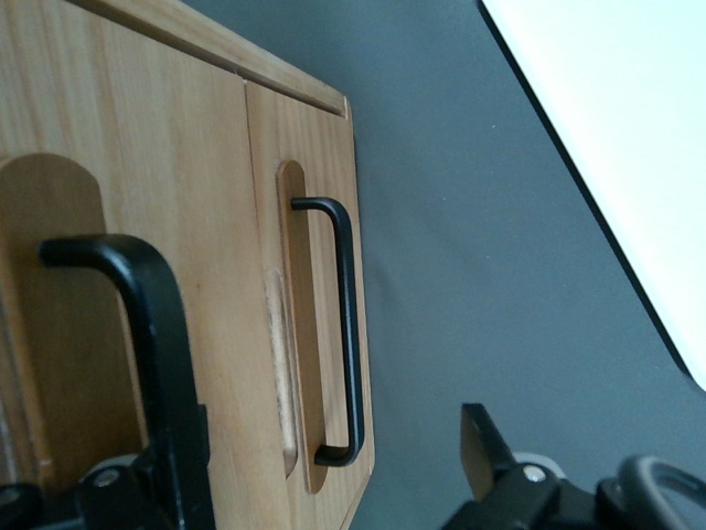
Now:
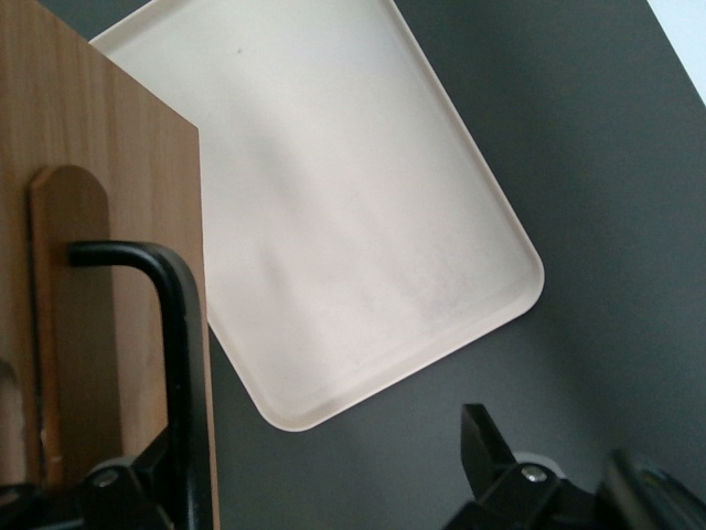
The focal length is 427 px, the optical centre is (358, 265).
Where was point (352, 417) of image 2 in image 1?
out of view
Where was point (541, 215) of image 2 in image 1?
out of view
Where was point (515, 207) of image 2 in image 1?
out of view
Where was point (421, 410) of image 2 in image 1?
out of view
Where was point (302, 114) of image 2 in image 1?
out of view
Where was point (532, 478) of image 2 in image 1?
on the gripper
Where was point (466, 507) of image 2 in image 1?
on the gripper
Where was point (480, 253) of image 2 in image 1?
out of view
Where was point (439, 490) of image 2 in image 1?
out of view
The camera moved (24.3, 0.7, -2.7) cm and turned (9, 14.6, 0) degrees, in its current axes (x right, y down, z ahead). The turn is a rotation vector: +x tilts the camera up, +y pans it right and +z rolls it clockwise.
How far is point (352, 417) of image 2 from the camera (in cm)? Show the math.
In image 1: out of view, so can't triangulate
Estimated depth ≈ 37.3 cm
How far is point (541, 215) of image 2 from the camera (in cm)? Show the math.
In image 1: out of view, so can't triangulate
Estimated depth ≈ 35.3 cm
